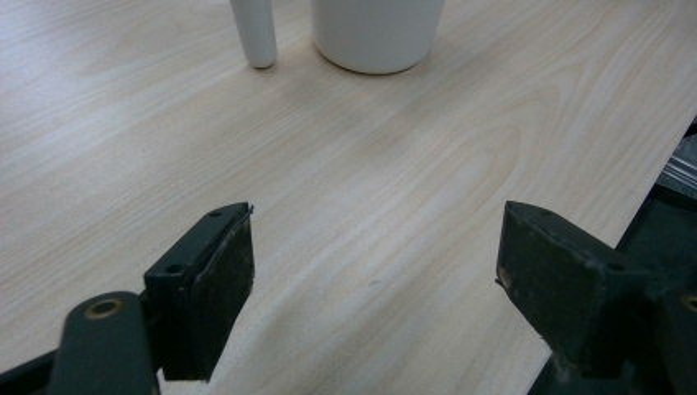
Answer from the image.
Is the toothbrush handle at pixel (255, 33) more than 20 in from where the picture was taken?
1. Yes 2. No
2
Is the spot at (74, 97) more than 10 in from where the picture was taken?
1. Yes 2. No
2
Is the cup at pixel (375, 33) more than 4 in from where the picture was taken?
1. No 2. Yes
2
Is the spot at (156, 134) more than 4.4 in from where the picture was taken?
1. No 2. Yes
2
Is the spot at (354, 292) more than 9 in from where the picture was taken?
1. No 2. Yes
1
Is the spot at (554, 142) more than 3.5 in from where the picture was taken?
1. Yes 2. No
1
